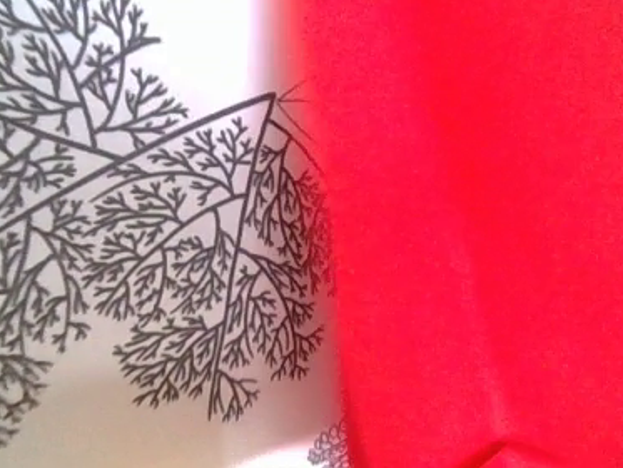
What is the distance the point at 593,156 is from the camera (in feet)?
0.317

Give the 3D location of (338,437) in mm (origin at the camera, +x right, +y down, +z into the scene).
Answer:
(5, 35, 110)

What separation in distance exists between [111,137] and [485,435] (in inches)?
3.36

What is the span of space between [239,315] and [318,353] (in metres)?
0.016

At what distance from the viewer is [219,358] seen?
0.095 meters

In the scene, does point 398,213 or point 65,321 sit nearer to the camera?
point 65,321

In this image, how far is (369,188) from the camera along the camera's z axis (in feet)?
0.334

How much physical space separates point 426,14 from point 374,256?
3.7 cm

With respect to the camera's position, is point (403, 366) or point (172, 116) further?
point (403, 366)

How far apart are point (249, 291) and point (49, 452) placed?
1.36 inches

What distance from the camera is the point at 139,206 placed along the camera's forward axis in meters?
0.086

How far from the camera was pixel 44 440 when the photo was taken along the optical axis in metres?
0.083

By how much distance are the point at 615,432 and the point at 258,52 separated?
8.8 cm

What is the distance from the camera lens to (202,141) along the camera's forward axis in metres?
0.090

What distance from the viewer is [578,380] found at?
111mm

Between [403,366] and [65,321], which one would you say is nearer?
[65,321]

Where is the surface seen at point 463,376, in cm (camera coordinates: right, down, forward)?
(2.7, 2.6, 11.5)

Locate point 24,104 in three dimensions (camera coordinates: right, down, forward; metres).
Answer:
(-0.033, -0.015, 0.077)

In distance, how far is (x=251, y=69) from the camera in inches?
3.61

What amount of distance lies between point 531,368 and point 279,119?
62 millimetres

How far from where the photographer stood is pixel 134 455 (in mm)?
90
